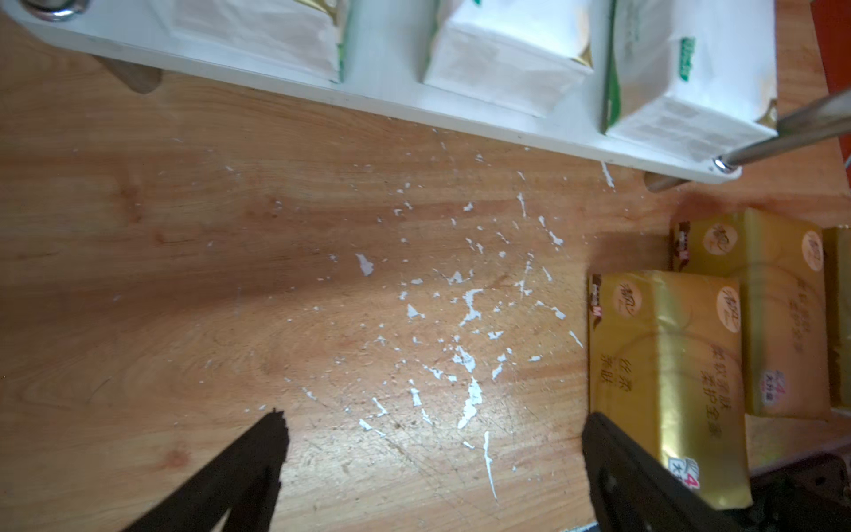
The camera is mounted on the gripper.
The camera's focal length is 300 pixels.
Sideways, where's the gold box seen at column 663, row 318 compared to the fingertips in cm? A rough figure will do. Digits only. Count left as positive. -> -17
How far must I push the gripper forward so the fingertips line up with the gold box seen at column 663, row 318 in cm? A rough figure will do. Digits only. -> 11
